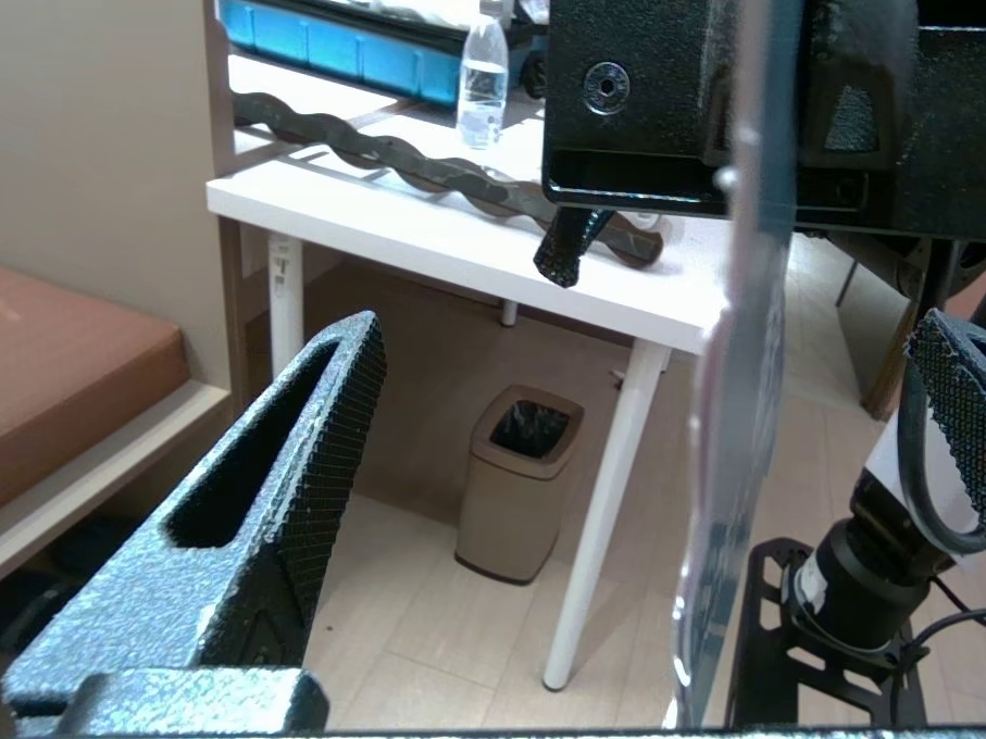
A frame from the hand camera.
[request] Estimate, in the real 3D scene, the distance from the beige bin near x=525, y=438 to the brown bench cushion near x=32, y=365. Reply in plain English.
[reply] Roughly 0.717 m.
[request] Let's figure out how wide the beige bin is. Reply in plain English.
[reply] 0.167 m or so.
